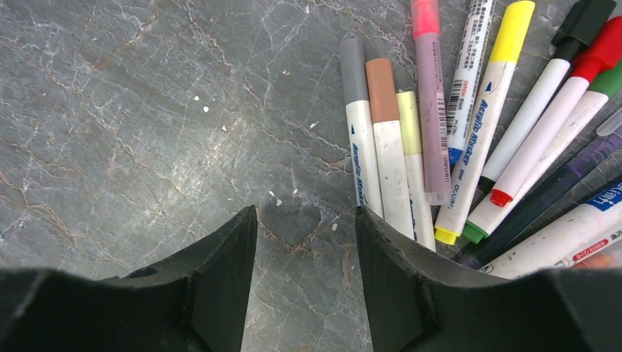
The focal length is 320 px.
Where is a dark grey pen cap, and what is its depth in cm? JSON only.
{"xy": [350, 47], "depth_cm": 15.2}
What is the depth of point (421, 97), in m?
0.150
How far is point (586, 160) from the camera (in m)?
0.153
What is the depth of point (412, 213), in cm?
15.5
